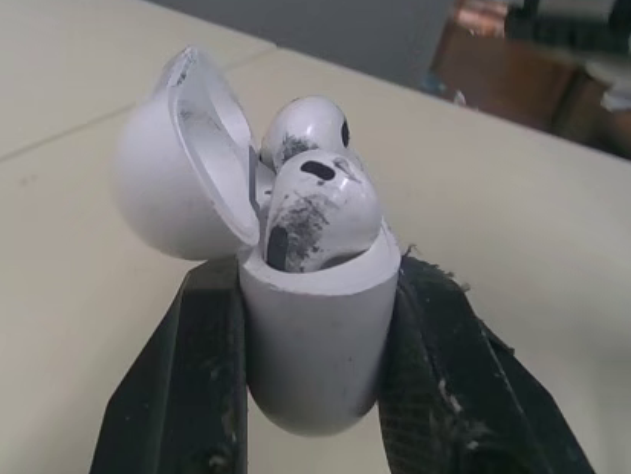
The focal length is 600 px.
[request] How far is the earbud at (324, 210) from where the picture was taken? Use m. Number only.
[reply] 0.072
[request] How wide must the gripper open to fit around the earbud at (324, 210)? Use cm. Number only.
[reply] 1.4
